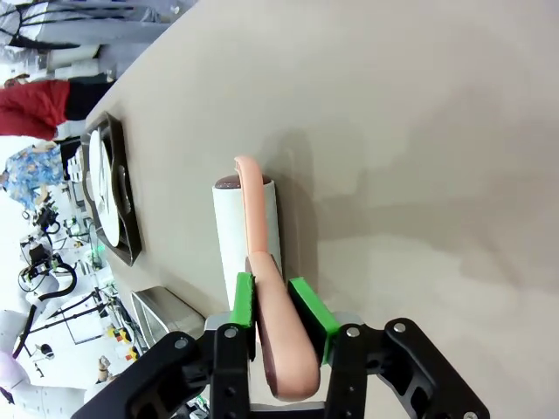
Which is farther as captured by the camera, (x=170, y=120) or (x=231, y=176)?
(x=170, y=120)

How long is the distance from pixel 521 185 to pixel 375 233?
3.55 inches

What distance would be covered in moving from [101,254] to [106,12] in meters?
1.694

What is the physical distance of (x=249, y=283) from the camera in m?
0.142

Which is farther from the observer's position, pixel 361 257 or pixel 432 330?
pixel 361 257

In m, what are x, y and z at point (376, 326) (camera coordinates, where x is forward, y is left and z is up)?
(0.198, -0.064, -0.075)

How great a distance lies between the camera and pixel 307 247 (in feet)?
0.747

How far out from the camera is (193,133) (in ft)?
1.018

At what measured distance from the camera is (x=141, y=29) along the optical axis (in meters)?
1.720

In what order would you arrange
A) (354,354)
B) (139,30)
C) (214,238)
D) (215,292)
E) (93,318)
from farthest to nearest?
(93,318) > (139,30) > (215,292) > (214,238) > (354,354)

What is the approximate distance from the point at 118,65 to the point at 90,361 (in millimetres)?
3310

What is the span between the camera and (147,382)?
8.2 cm

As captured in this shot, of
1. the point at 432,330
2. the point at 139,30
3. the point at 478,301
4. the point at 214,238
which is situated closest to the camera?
the point at 478,301

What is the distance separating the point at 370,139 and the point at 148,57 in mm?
346

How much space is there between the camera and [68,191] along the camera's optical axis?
3.246m

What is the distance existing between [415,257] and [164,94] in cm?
32.6

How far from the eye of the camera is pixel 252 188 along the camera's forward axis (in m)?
0.179

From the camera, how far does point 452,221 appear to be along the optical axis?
0.480ft

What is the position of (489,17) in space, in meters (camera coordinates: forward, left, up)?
(0.103, -0.097, 0.092)

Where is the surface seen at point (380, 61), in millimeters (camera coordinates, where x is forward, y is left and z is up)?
(153, -54, 84)

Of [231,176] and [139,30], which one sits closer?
[231,176]

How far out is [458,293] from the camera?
5.92 inches

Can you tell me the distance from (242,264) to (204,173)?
134 mm
